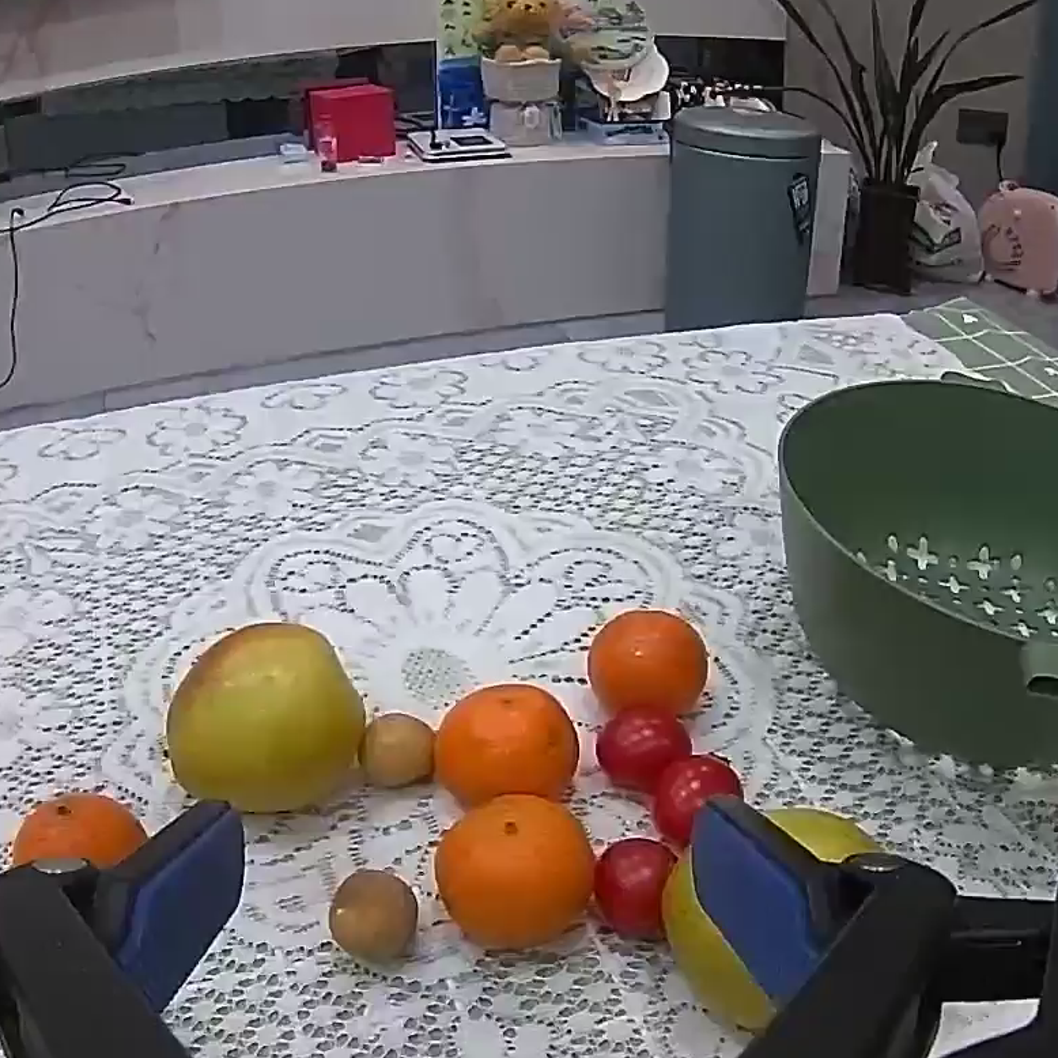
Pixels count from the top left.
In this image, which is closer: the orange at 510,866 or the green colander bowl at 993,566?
the orange
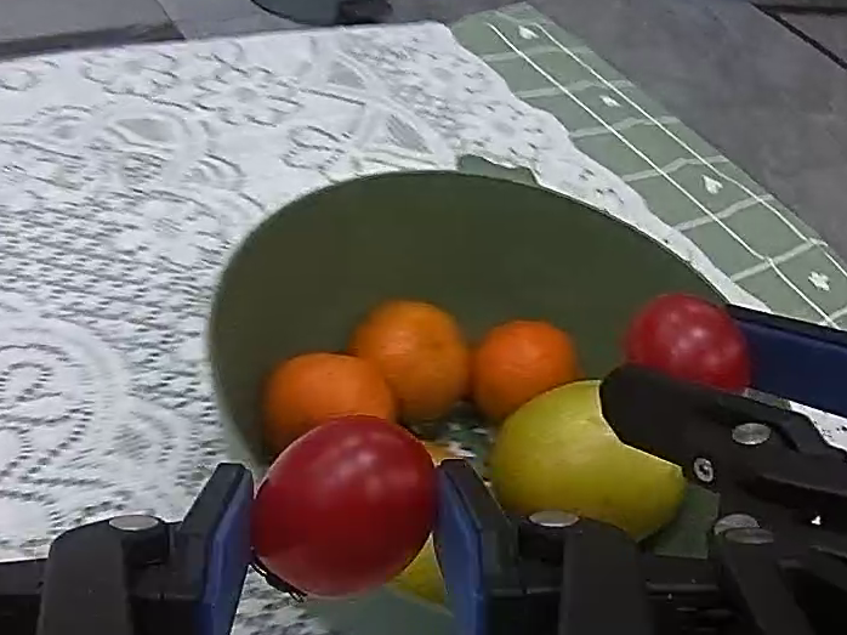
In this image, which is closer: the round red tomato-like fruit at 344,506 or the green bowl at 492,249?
the round red tomato-like fruit
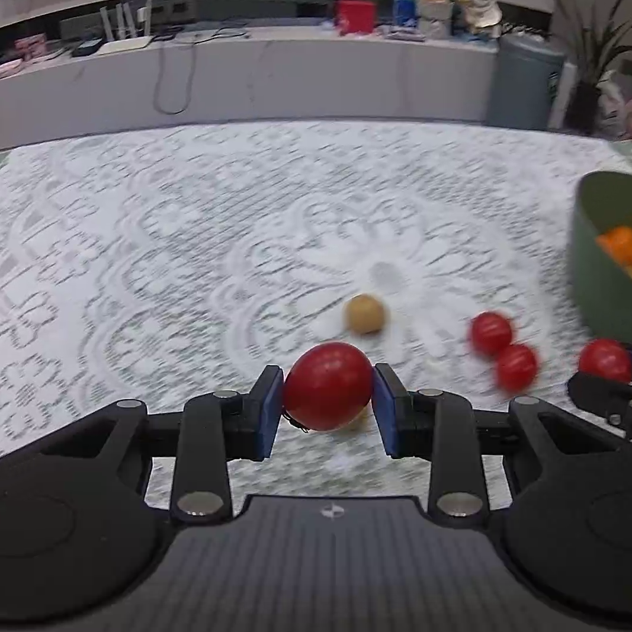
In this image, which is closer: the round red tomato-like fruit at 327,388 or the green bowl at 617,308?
the round red tomato-like fruit
